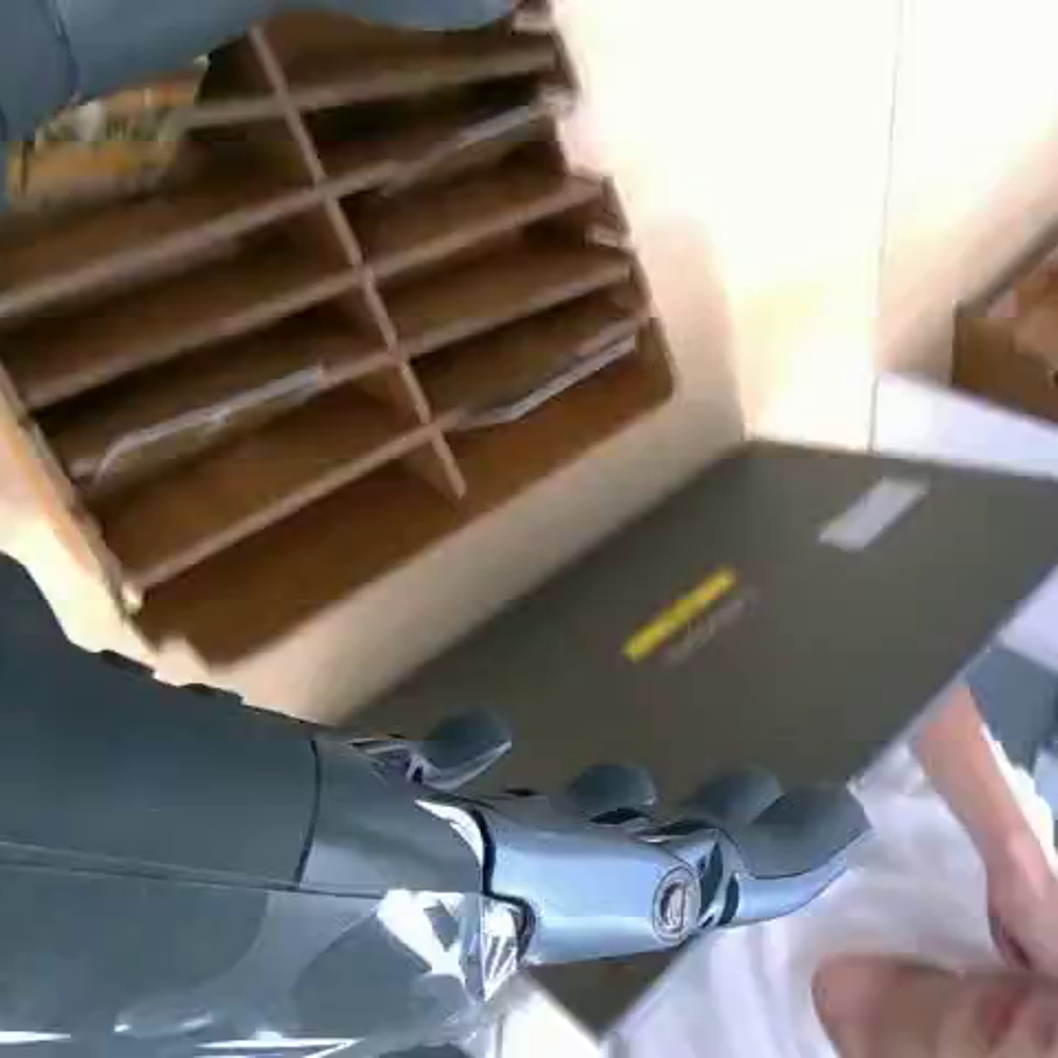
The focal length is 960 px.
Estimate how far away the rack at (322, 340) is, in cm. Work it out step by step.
True span ≈ 15.3 cm
Opposite edges: (199, 96), (455, 531)
Span in the image = √((455 − 199)² + (531 − 96)²) = 505 px
Distance from the camera = focal length × true span ÷ span in the image = 960 × 15.3 ÷ 505 = 29.1 cm
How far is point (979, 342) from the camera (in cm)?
77.6
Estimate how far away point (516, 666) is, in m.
0.477
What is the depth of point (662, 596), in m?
0.496
